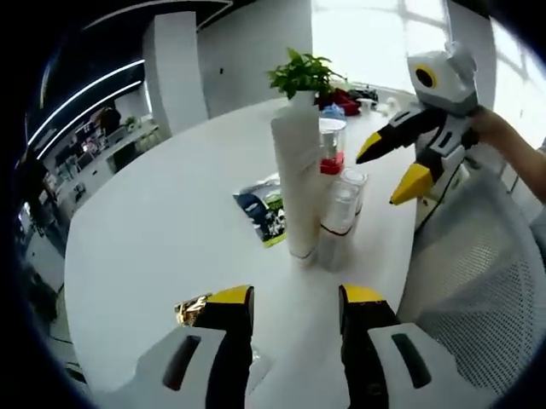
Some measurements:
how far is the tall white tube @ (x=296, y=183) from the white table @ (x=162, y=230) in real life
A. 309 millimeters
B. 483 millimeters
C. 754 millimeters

A

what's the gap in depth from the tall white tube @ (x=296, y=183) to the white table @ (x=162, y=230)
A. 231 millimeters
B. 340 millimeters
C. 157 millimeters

C

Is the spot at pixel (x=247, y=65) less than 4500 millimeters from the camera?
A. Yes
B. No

A

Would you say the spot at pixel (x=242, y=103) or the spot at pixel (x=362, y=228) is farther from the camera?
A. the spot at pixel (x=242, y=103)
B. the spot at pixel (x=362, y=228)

A

